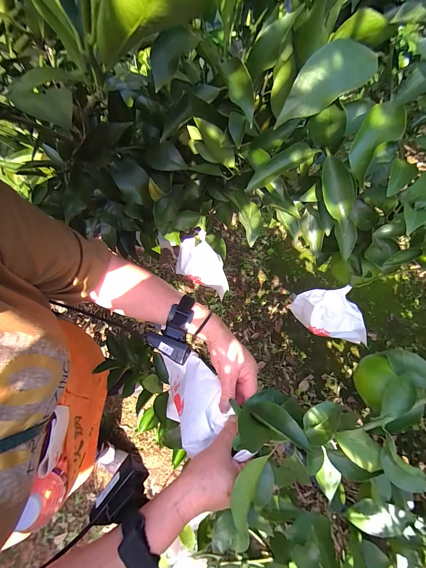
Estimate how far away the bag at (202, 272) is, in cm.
52.9
